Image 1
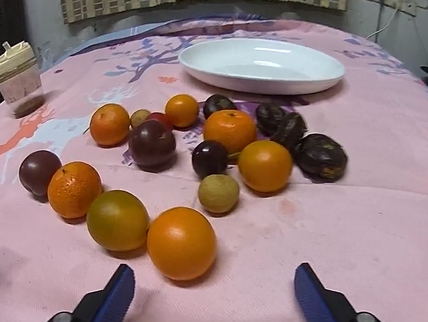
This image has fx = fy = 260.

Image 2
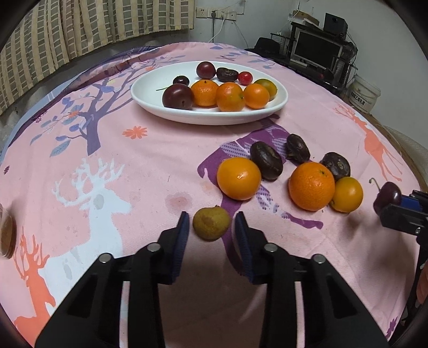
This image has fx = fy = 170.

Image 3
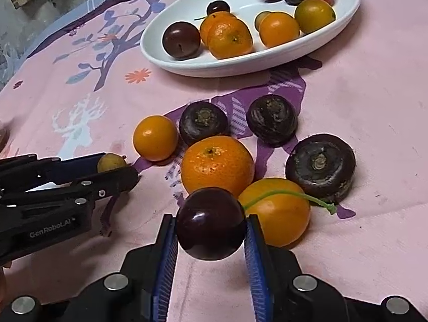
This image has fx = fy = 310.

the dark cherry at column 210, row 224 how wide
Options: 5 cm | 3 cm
3 cm
